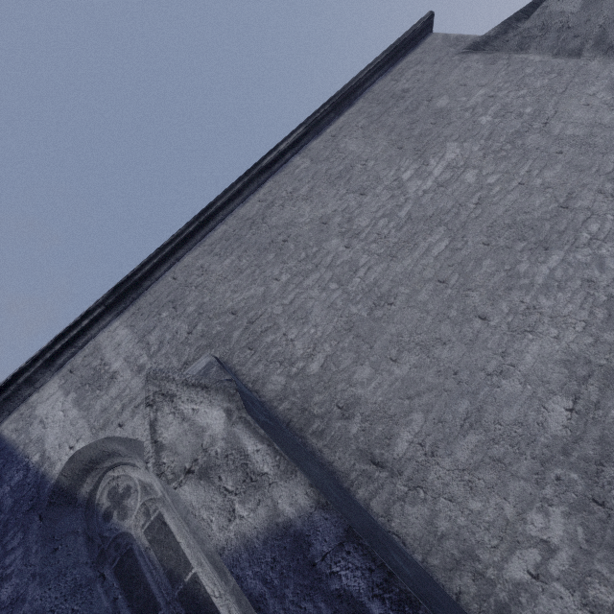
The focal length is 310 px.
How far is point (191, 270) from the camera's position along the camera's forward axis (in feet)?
13.4

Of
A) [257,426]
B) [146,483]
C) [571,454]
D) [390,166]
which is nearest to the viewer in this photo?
[257,426]

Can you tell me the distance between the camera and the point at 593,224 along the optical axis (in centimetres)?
306

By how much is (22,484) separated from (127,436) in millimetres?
1169

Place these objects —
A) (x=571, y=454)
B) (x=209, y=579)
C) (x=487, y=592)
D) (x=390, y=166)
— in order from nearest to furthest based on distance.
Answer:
1. (x=487, y=592)
2. (x=571, y=454)
3. (x=209, y=579)
4. (x=390, y=166)

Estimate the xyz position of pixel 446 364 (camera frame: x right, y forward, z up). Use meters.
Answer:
(1.24, 2.72, -0.51)

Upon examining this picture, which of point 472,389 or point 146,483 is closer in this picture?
point 472,389

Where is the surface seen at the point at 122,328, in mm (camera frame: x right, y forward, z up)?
(-2312, 3844, -270)

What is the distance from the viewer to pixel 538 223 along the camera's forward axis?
10.5 ft

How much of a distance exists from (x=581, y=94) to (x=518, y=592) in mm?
5489

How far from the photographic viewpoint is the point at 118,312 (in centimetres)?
396

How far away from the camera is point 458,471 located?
2.32 metres

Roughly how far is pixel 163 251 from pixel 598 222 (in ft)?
16.2

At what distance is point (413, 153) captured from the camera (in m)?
4.18

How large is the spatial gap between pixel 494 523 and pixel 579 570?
48 centimetres

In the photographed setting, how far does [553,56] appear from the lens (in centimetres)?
453

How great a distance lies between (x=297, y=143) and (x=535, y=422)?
4.60m

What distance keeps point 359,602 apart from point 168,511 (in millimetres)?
2395

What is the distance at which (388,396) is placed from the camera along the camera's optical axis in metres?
2.70

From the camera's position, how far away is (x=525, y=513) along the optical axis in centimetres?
211

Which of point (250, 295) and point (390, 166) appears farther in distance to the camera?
point (390, 166)

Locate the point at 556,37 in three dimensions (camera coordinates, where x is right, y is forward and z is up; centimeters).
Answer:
(364, 448, 392)

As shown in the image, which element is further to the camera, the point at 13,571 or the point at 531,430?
the point at 13,571
